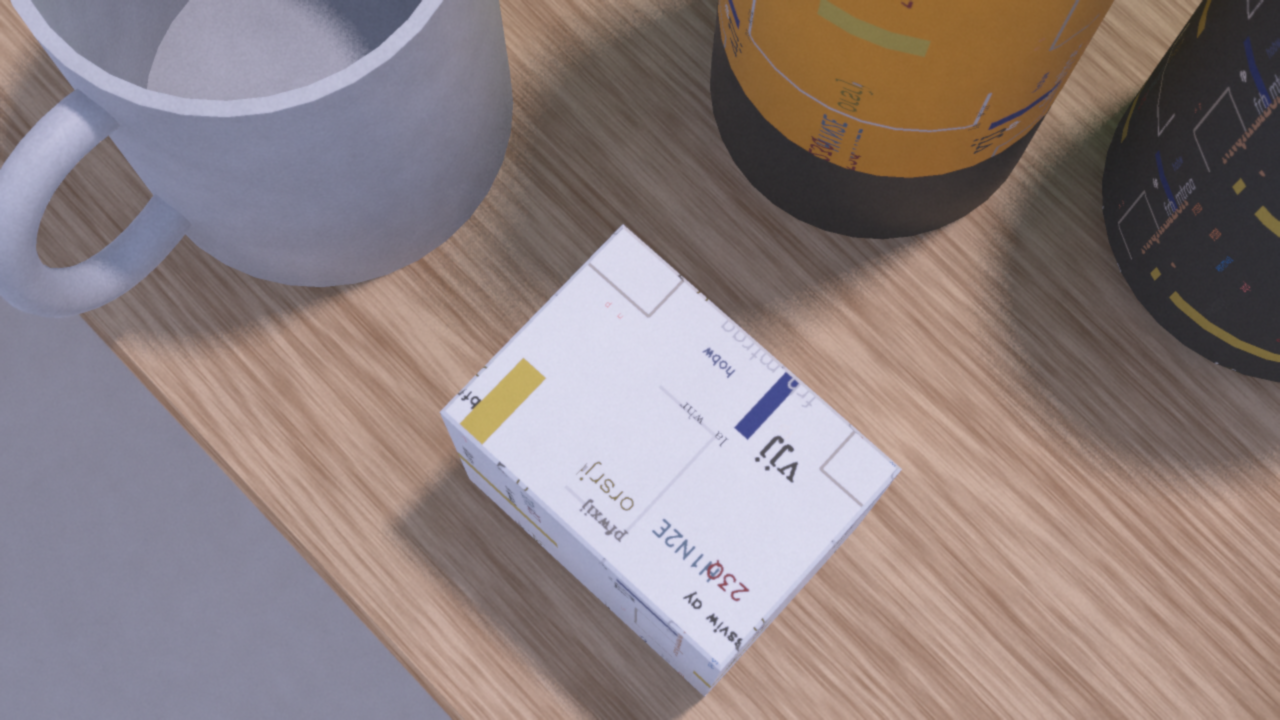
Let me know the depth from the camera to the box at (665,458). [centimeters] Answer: Roughly 32.4 centimeters from the viewpoint.
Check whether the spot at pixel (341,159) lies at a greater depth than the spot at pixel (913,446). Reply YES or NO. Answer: NO.
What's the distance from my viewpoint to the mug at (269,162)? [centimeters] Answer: Estimated at 32.6 centimeters.
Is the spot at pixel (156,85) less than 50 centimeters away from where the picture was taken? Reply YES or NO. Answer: YES.
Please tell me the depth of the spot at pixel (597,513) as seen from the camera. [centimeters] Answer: Looks like 32.1 centimeters.
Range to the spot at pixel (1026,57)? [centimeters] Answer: The camera is 31.4 centimeters from the spot at pixel (1026,57).
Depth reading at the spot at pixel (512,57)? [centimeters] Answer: 41.5 centimeters or so.
